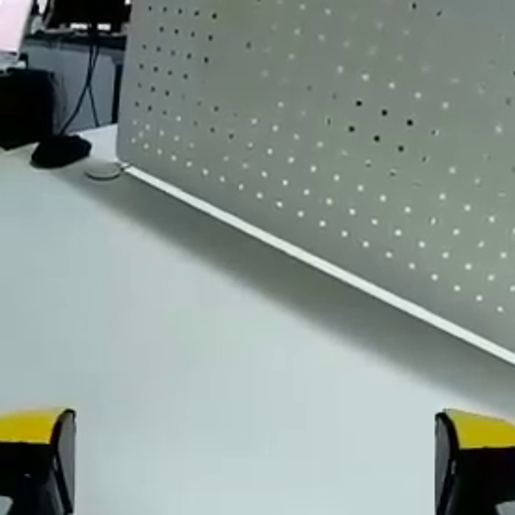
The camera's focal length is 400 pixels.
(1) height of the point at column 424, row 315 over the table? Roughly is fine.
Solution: 0 inches.
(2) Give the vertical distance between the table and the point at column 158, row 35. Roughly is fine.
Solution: 8 inches.
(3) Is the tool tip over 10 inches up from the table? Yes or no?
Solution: No.
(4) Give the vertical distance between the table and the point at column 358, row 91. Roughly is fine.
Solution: 8 inches.
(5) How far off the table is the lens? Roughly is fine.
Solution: 9 inches.
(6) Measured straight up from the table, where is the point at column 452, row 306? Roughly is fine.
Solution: 1 inch.
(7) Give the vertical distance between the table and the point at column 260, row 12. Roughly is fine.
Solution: 10 inches.
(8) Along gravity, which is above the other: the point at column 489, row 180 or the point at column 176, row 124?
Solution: The point at column 489, row 180.
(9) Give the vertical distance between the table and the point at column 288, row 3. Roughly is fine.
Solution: 10 inches.
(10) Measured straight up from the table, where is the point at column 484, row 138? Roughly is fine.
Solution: 8 inches.
